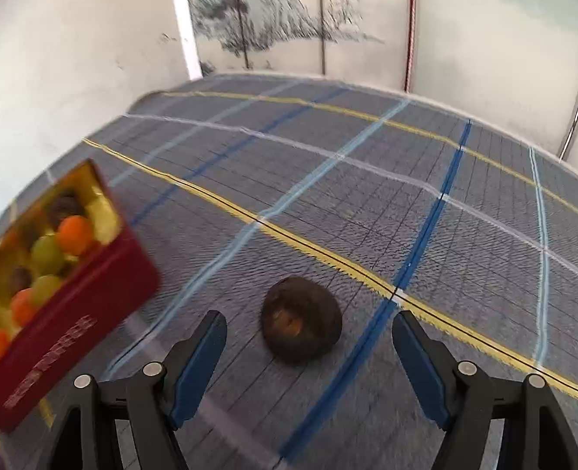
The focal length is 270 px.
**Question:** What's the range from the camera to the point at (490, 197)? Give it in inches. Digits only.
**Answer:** 7.4

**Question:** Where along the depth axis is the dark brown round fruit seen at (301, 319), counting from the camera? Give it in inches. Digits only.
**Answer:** 4.4

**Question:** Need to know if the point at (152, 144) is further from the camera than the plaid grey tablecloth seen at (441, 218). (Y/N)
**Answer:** Y.

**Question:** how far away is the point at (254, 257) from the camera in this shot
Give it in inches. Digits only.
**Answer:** 6.6

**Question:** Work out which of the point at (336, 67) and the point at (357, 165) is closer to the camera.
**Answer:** point at (357, 165)

